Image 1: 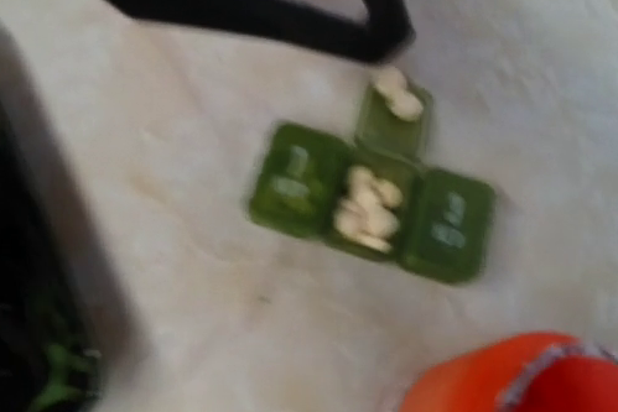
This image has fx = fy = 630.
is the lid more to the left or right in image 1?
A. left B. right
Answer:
B
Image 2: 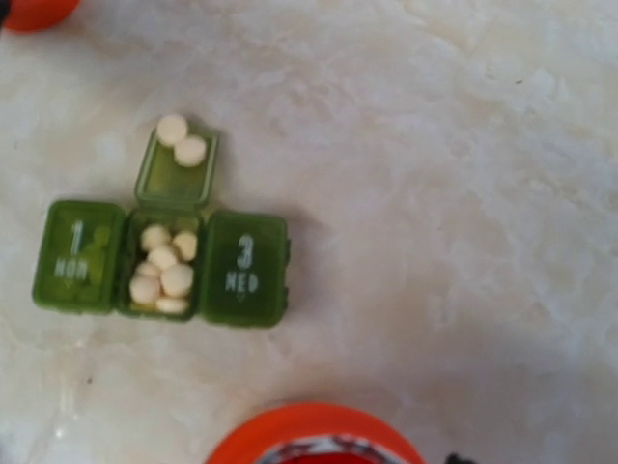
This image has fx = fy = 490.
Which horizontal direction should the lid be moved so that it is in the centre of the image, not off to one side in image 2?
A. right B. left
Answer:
A
